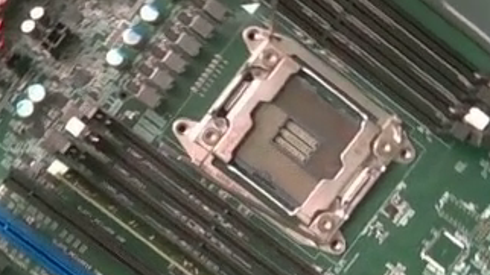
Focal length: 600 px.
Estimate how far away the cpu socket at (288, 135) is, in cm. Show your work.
True size ≈ 8.5 cm
Edges: (225, 88), (365, 194)
Size in the image = √((365 - 225)² + (194 - 88)²) = 176 px
Depth = focal length · true size / size in the image = 600 · 8.5 / 176 = 29.0 cm
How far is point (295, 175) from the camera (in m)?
0.292
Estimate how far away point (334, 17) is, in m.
0.287
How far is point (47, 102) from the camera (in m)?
0.292
